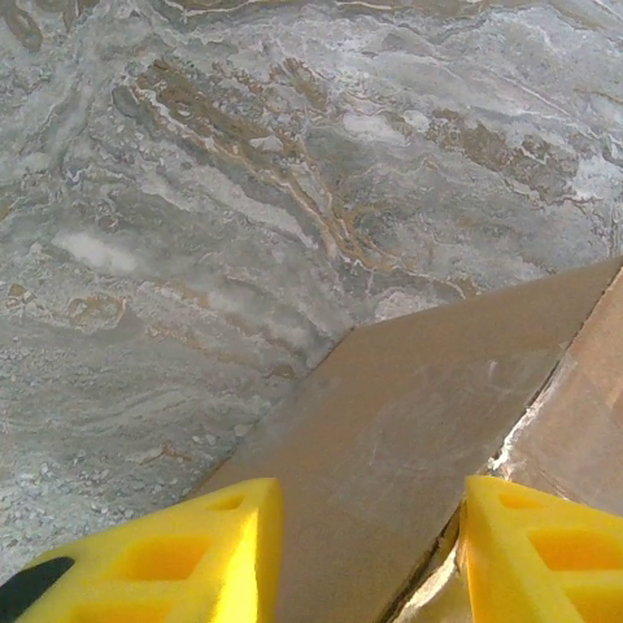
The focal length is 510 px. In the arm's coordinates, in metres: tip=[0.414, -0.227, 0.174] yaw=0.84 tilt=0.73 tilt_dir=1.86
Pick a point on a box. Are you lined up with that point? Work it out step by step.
Box: at (419, 428)
Spot straight below the gripper: (221, 438)
Error right in the image ≈ 0.021 m
Error up in the image ≈ 0.012 m
Image right, in the arm's axes = (cos(yaw), sin(yaw)) = (cos(0.84), sin(0.84)) = (0.667, 0.745)
Image up, in the arm's axes = (-sin(yaw), cos(yaw)) = (-0.745, 0.667)
Move = error right × image right + error up × image up = 0.021 × (0.667, 0.745) + 0.012 × (-0.745, 0.667) = (0.005, 0.024) m
Target = tip + move = (0.414, -0.227) + (0.005, 0.024) = (0.419, -0.203) m
Distance to move = √(0.005² + 0.024²) = 0.025 m
Lined up (within 0.02 m)? 0.025 ≥ 0.02, so no
